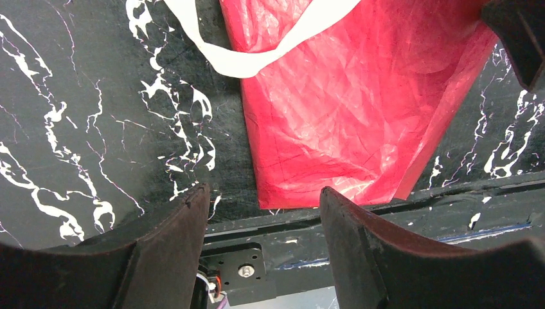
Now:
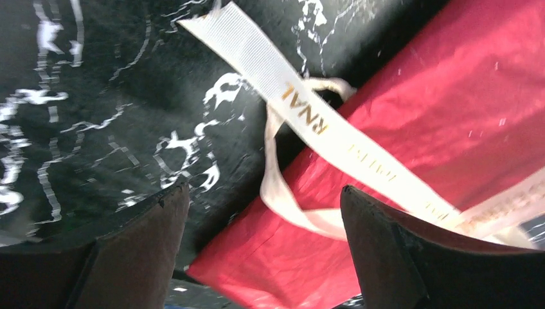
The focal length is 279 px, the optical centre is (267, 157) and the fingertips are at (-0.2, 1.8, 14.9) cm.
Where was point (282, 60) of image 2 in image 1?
out of view
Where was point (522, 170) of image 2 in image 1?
out of view
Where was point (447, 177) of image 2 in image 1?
out of view
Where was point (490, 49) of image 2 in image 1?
out of view
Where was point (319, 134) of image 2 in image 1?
out of view
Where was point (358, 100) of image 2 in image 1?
out of view
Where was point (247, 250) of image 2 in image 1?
[269, 141]
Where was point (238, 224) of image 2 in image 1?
[247, 123]
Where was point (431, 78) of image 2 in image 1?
out of view
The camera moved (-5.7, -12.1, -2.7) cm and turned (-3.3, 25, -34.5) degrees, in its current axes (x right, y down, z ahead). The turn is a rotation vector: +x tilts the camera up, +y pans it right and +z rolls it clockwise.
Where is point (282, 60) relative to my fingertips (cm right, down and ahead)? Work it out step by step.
Same point in image 1: out of view, so can't triangulate
Estimated depth: about 15.9 cm
Right of the camera = (x - centre x) * depth / focal length = (282 - 267) * 15.9 / 279 = 0.9 cm
Down from the camera = (y - centre y) * depth / focal length = (60 - 157) * 15.9 / 279 = -5.5 cm
From the fingertips = (right, down, depth) - fingertips = (0.9, -5.5, 15.9) - (-0.2, 1.8, 14.9) = (1.1, -7.3, 1.0) cm
Between the fingers? no
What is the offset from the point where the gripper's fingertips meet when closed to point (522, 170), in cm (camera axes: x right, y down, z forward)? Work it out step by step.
Same point in image 1: out of view, so can't triangulate
Estimated depth: about 19.5 cm
Right of the camera: about 18.2 cm
Down from the camera: about 0.9 cm
From the fingertips = (right, down, depth) - fingertips = (18.2, 0.9, 19.5) - (-0.2, 1.8, 14.9) = (18.4, -0.9, 4.6) cm
Between the fingers? no
